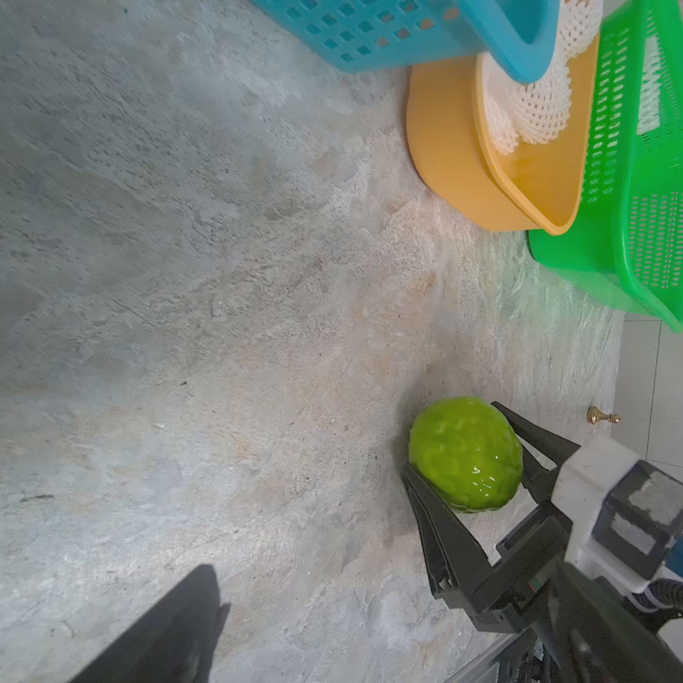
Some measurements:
Question: Which one's nearer to the gripper jaws — the green basket at <625, 252> or the blue basket at <363, 34>?
Answer: The blue basket.

